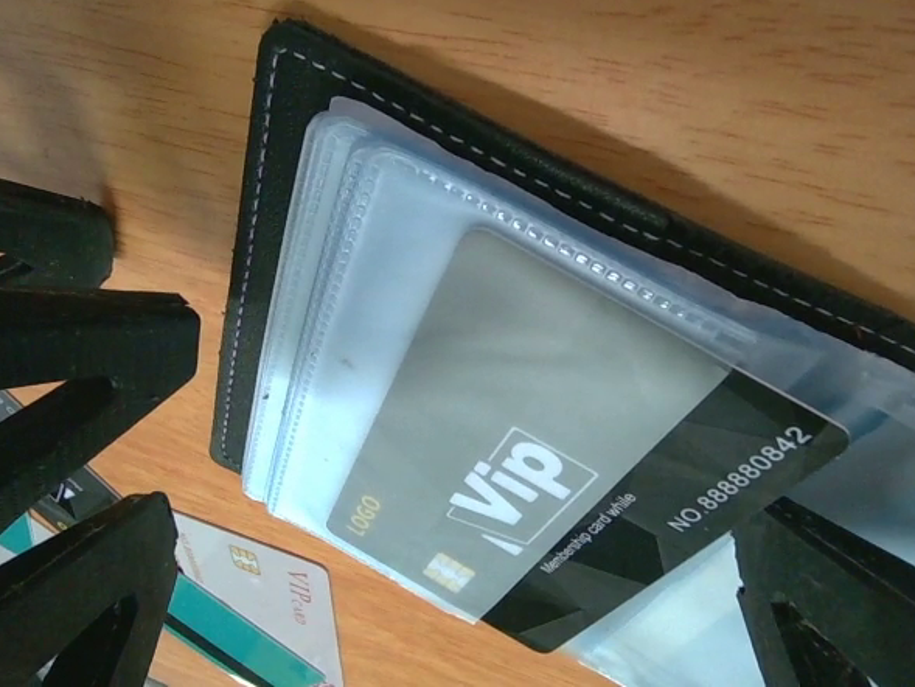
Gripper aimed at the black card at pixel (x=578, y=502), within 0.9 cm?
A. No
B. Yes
A. No
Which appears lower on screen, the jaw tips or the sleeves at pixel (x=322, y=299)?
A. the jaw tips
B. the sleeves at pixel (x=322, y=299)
A. the jaw tips
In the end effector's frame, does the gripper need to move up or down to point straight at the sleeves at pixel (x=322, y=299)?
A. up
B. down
A. up
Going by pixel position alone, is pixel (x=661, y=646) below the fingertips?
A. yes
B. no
A. yes
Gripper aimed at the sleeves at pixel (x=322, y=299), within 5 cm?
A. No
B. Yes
B. Yes
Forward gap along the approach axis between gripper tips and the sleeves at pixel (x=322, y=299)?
1.2 cm
